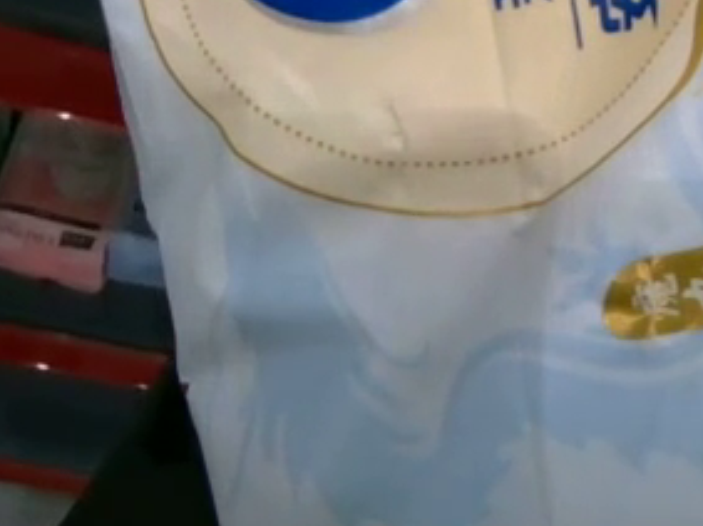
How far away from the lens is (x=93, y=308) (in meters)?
0.756

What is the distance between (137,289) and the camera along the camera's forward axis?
30.21 inches

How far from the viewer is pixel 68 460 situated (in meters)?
1.074

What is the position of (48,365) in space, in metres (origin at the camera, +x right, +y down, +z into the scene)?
(-0.268, 0.092, 0.760)

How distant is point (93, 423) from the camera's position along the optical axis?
3.575 feet

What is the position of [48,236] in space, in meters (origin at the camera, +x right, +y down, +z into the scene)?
(-0.262, -0.022, 0.741)

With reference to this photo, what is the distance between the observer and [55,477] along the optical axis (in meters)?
1.071

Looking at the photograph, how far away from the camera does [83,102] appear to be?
0.392 m

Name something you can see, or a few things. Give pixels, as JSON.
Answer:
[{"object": "white pack", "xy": [483, 177]}]

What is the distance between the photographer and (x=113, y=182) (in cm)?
76.7

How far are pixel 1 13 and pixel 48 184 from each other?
40.0cm

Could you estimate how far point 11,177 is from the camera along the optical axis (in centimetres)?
75.7
